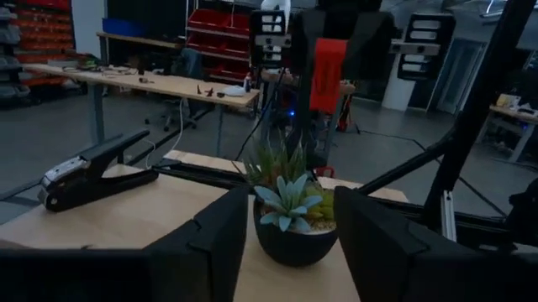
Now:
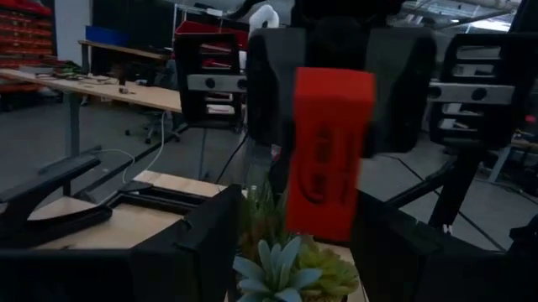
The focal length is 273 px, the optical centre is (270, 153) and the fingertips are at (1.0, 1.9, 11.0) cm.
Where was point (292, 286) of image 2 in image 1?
[302, 205]
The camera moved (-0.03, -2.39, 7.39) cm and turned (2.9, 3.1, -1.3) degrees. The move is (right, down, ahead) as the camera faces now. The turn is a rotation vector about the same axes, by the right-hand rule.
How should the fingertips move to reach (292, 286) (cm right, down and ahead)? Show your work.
In image 1: (302, 205)
Lens distortion: small
Without the rotation = (302, 205) rotated by (-2.9, -3.1, 1.3) degrees = (286, 220)
Disparity in y = 220 - 286 = -66 px
Pixels from centre = 220 - 153 = 67 px
Depth = (focal length * move down - pixels from centre * move ahead) / disparity = (273 * (-2.39) - 67 * 7.39) / (-66) = (-652.47 - 495.13) / (-66) = -1147.6 / (-66) = 17.4 cm
Right of the camera = (x - centre x) * depth / focal length = (292 - 270) * 17.4 / 273 = 1.4 cm
Down from the camera = (y - centre y) * depth / focal length = (286 - 153) * 17.4 / 273 = 8.5 cm
Offset = (right, down, depth) - fingertips = (1.4, 8.5, 17.4) - (1.0, 1.9, 11.0) = (0.4, 6.6, 6.4) cm
Is that point where the fingertips would close? no
